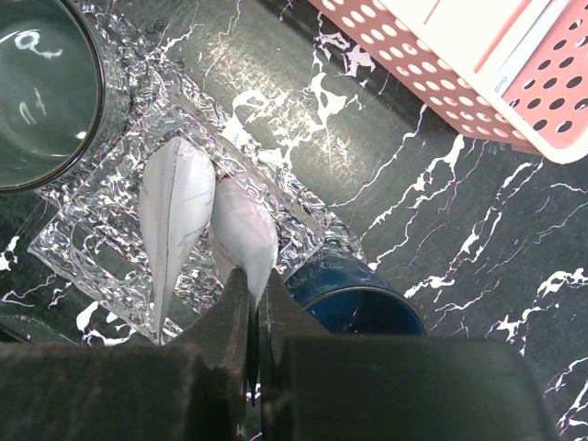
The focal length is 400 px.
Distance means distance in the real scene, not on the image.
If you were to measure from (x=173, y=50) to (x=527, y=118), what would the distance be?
0.719 feet

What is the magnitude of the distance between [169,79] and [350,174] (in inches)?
5.29

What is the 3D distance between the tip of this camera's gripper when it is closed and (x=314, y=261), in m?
0.100

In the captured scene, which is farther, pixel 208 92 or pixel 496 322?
pixel 496 322

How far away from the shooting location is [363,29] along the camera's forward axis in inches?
9.01

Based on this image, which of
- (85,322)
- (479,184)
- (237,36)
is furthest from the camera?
(479,184)

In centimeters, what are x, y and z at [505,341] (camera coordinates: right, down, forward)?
(17.9, 10.3, 35.0)

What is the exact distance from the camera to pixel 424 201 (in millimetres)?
300

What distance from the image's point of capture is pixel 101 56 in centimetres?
15.1

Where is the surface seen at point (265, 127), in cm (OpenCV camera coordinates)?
(-1.9, -6.1, 26.0)

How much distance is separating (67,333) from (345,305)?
0.652 ft

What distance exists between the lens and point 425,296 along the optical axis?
0.321m

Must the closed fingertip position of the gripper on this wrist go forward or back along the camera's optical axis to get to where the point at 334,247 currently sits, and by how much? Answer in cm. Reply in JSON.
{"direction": "forward", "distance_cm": 13.9}

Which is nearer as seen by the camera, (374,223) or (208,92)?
(208,92)

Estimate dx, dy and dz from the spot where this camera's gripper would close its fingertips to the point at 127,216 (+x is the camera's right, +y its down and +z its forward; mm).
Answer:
(-56, -21, 29)

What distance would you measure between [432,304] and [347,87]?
0.593 feet

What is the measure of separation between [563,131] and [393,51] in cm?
10.1

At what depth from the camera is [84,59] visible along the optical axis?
223 millimetres

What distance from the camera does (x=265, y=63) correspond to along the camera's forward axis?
0.821 feet

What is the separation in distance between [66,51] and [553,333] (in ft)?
1.409

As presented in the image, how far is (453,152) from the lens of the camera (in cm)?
29.5

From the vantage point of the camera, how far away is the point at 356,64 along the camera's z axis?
0.264m

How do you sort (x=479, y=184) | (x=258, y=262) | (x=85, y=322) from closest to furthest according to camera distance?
(x=258, y=262)
(x=85, y=322)
(x=479, y=184)

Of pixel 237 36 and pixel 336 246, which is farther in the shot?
pixel 336 246

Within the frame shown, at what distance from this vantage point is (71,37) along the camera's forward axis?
216 millimetres

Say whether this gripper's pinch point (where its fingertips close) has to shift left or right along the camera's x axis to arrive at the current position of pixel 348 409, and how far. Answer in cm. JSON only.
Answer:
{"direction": "right", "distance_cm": 2.4}

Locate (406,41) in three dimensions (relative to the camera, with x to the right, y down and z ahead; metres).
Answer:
(0.057, -0.091, 0.207)
